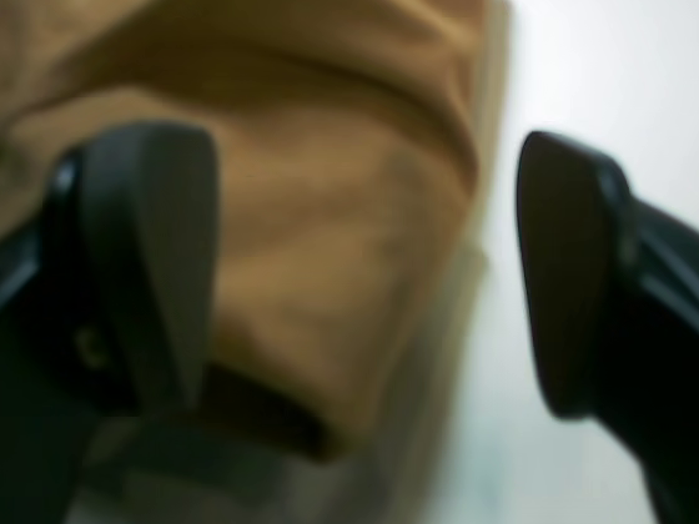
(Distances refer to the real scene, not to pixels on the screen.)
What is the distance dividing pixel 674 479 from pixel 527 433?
92mm

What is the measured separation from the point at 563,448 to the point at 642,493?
1.9cm

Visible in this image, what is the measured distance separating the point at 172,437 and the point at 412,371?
0.069 meters

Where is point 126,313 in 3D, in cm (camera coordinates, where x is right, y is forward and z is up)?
(-2.7, 8.3, -0.6)

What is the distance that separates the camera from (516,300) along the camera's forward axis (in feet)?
0.596

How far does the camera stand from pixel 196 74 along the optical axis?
166mm

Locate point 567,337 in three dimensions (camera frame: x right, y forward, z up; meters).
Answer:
(0.029, 0.091, -0.010)

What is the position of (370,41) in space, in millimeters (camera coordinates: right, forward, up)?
(5, 162, 53)

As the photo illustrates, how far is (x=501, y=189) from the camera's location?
0.196m

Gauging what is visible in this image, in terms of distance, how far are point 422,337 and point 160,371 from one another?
105 mm

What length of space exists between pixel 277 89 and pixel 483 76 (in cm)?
7.9

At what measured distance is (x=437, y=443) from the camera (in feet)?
0.565

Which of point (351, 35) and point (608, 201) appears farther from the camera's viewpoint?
point (351, 35)

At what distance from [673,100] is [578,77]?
0.028 meters

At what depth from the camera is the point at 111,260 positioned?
3.15 inches

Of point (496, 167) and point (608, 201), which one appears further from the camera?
point (496, 167)

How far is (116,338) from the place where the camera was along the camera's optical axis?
0.277 ft

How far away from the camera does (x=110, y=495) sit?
192 mm

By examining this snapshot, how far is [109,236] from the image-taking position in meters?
0.079

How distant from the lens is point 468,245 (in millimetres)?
192
